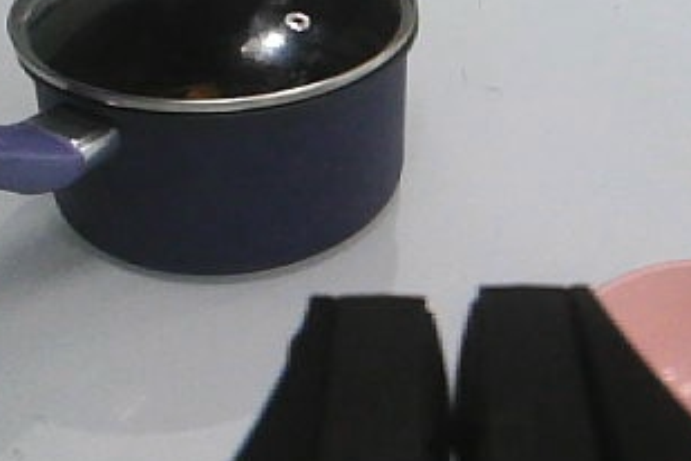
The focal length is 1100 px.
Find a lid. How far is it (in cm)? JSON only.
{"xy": [285, 21], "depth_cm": 46.5}
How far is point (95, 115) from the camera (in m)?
0.418
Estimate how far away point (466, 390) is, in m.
0.100
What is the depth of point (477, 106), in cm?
57.9
